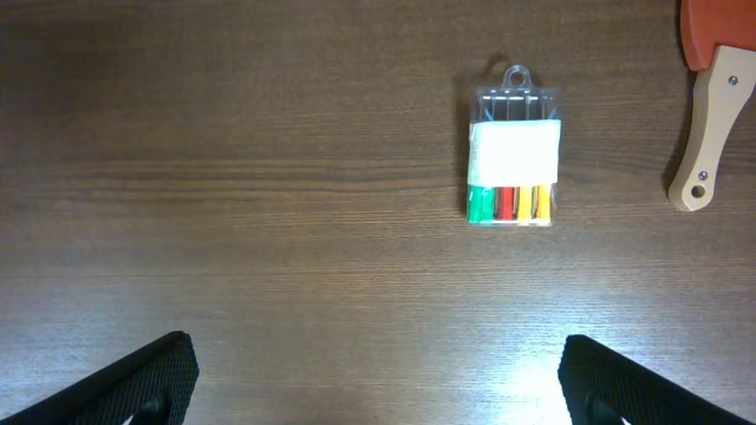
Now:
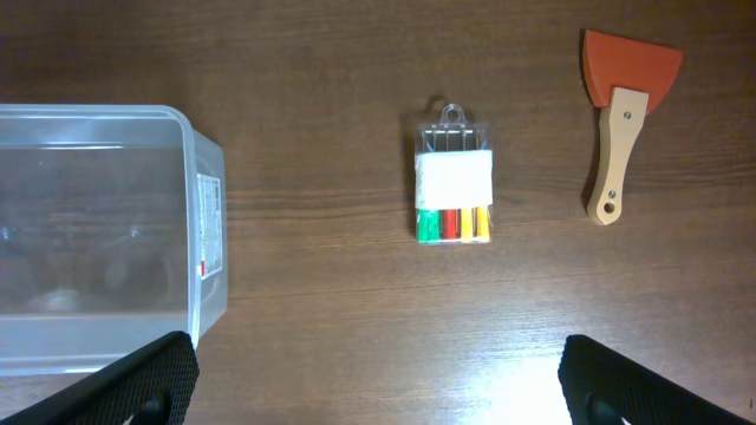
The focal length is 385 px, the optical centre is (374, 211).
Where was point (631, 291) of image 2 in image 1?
[714, 288]
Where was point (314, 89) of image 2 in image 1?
[359, 46]
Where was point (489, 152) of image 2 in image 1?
[558, 123]
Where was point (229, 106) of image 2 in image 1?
[266, 65]
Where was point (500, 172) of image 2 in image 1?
[567, 146]
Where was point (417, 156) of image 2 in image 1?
[473, 125]
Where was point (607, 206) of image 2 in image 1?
[695, 189]
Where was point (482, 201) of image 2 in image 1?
[546, 179]
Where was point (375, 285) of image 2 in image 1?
[418, 266]
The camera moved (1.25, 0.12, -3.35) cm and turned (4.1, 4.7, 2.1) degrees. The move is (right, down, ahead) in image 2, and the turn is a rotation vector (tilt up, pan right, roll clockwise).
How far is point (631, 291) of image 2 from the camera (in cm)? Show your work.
In image 1: (714, 288)
Lens distortion: small
With the camera's turn undone = (714, 288) rotated by (-4.1, -4.7, -2.1) degrees = (669, 300)
Disparity in x = 669 − 631 = 38 px
Pixels from centre = 669 − 374 = 295 px
Depth = (focal length × move right − pixels from centre × move ahead) / disparity = (385 × 1.25 − 295 × (-3.35)) / 38 = (481.25 − (-988.25)) / 38 = 1469.5 / 38 = 38.7 cm
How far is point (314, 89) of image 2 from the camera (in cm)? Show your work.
In image 1: (359, 46)
Lens distortion: small
With the camera's turn undone = (359, 46) rotated by (-4.1, -4.7, -2.1) degrees = (323, 78)
Disparity in y = 78 − 89 = -11 px
Pixels from centre = 78 − 211 = -133 px
Depth = (focal length × move down − pixels from centre × move ahead) / disparity = (385 × 0.12 − (-133) × (-3.35)) / (-11) = (46.2 − 445.55) / (-11) = -399.35 / (-11) = 36.3 cm
